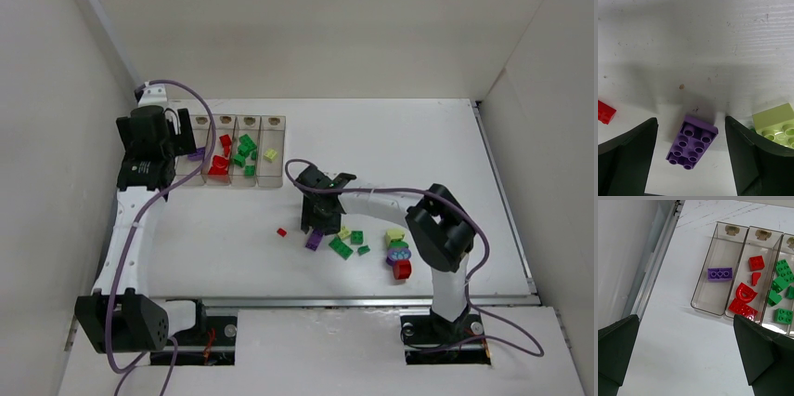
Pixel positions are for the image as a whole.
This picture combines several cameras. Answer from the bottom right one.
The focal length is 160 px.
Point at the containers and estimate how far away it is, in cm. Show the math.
Position in the image: (700, 307)
Edges: (706, 311), (734, 224)
Size in the image = sqrt((734 - 706)^2 + (311 - 224)^2) = 91 px
Physical size: about 22.8 cm
Depth = focal length * physical size / size in the image = 160 * 22.8 / 91 = 40.1 cm
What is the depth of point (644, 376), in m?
0.398
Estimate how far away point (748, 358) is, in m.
0.114
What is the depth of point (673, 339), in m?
0.410
